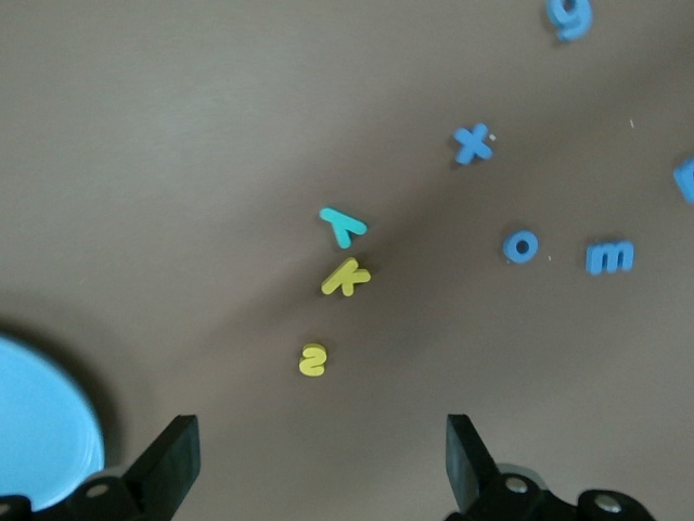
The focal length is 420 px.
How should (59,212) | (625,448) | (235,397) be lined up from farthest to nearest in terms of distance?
(625,448), (235,397), (59,212)

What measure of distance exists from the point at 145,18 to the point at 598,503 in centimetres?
32.0

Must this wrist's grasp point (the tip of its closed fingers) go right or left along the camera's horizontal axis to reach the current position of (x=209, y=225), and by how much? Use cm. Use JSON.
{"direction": "left", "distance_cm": 8.8}

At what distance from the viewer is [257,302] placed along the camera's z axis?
31.4 centimetres

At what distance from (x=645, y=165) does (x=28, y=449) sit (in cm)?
51.9

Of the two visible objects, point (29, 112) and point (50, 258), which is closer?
point (29, 112)

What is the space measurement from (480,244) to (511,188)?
4.7 cm

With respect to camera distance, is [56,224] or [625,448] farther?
[625,448]

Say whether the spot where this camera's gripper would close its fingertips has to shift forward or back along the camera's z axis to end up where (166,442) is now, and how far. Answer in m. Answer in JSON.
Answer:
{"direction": "back", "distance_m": 0.035}

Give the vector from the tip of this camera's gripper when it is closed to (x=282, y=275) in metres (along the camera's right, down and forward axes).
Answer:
(-0.040, -0.055, 0.147)

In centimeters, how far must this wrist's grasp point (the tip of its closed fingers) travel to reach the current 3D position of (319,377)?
17.5

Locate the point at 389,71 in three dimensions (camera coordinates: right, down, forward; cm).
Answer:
(2.7, -13.1, 28.3)

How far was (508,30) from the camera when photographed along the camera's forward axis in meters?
0.28

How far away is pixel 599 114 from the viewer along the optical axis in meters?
0.31

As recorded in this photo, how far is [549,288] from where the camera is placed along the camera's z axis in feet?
1.12

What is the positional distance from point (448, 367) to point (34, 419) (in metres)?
0.32

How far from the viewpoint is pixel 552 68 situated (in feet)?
0.97

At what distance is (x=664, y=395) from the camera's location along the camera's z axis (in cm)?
38.4

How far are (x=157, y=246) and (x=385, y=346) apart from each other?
0.610ft

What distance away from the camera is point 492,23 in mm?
282

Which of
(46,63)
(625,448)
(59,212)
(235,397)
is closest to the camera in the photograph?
(46,63)

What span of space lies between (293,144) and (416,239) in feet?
0.37

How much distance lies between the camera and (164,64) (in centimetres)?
26.5

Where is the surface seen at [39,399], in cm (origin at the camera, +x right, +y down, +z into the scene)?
(-22.8, 9.9, 30.5)

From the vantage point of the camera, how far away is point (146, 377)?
1.044ft

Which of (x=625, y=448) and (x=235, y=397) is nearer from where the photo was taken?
(x=235, y=397)

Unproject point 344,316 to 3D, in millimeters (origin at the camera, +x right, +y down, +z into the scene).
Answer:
(-5, 39, 326)
